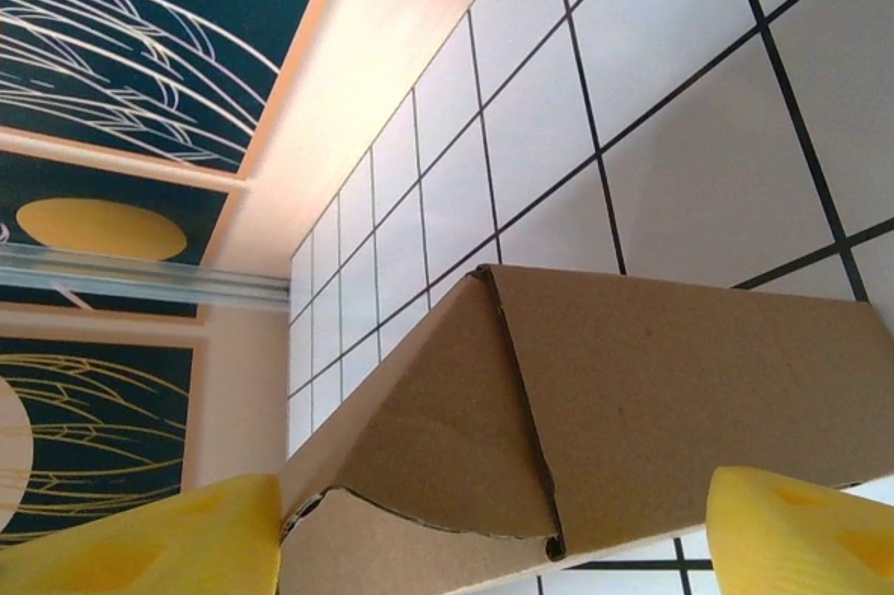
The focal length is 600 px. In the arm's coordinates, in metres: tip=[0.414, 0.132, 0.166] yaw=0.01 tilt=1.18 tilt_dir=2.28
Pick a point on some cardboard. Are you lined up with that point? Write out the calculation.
Cardboard: at (551, 422)
Going straight down, the gripper lands at: (496, 504)
Error right in the picture ≈ 0.000 m
Error up in the picture ≈ 0.013 m
Picture right, in the arm's axes = (cos(yaw), sin(yaw)) = (cos(0.01), sin(0.01)) = (1.000, 0.010)
Picture up, in the arm's axes = (-sin(yaw), cos(yaw)) = (-0.010, 1.000)
Move = error right × picture right + error up × picture up = 0.000 × (1.000, 0.010) + 0.013 × (-0.010, 1.000) = (0.000, 0.013) m
Target = tip + move = (0.414, 0.132) + (0.000, 0.013) = (0.414, 0.145) m
Length of the move = √(0.000² + 0.013²) = 0.013 m
Lined up (within 0.02 m)? 0.013 < 0.02, so yes
